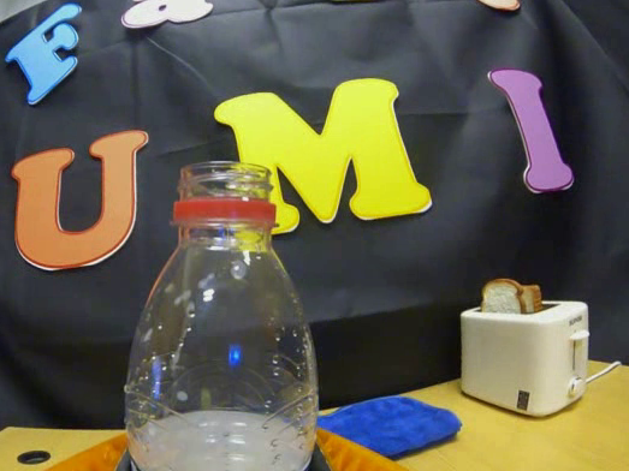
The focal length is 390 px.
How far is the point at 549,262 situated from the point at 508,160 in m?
0.225

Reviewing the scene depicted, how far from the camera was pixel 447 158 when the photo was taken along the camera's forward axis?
0.645 meters

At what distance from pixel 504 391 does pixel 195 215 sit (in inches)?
20.54

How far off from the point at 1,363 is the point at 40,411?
0.129m

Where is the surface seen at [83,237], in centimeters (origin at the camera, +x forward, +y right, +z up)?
(56.0, -38.6, 0.4)

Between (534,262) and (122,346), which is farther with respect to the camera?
(534,262)

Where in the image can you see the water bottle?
(223,401)

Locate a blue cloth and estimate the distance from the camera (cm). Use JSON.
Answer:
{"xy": [393, 425], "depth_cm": 41.0}

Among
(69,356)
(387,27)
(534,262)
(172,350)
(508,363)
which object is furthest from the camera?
(387,27)

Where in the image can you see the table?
(612, 461)

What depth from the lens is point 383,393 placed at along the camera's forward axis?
1.924ft

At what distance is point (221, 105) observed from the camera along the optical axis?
64.2cm

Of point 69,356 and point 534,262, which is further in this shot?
point 534,262

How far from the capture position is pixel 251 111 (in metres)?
0.644

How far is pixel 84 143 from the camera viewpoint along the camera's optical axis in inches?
24.04

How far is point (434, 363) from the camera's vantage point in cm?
60.6

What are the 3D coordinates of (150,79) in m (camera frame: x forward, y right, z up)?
(0.657, -0.303, 0.365)

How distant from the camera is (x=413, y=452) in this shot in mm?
378

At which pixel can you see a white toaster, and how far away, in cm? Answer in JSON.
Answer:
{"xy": [524, 356], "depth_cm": 42.2}

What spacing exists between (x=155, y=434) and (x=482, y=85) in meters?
0.812

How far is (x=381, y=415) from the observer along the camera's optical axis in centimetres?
44.1
